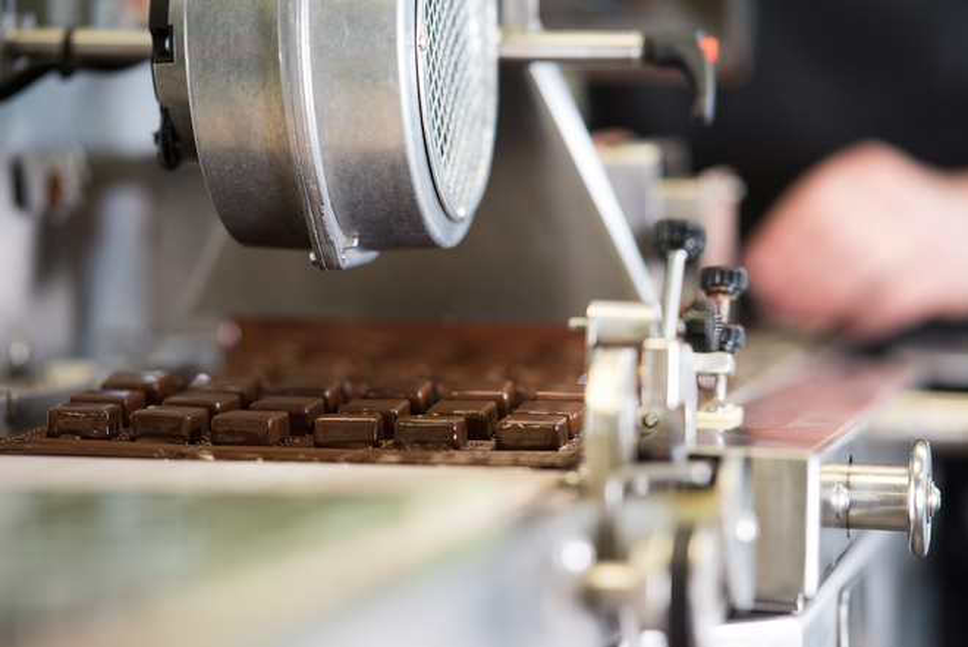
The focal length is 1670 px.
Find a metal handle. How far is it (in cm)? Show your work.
Position in the image: (885, 498)
Endpoints: (823, 492), (940, 502)
Apparent size = √((940 - 823)² + (502 - 492)²) = 117 px
True size ≈ 4.3 cm
Depth = focal length · true size / apparent size = 1670 · 4.3 / 117 = 61.4 cm
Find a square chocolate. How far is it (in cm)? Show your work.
Position in the image: (169, 424)
Endpoints: (131, 426), (207, 423)
Apparent size = √((207 - 131)² + (426 - 423)²) = 76 px
True size ≈ 2.8 cm
Depth = focal length · true size / apparent size = 1670 · 2.8 / 76 = 61.5 cm
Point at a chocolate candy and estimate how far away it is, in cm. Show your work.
Position in the image: (295, 411)
Endpoints: (253, 402), (324, 412)
Apparent size = √((324 - 253)² + (412 - 402)²) = 72 px
True size ≈ 2.7 cm
Depth = focal length · true size / apparent size = 1670 · 2.7 / 72 = 62.6 cm
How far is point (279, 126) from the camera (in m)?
0.584
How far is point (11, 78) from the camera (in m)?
0.719
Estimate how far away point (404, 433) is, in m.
0.598
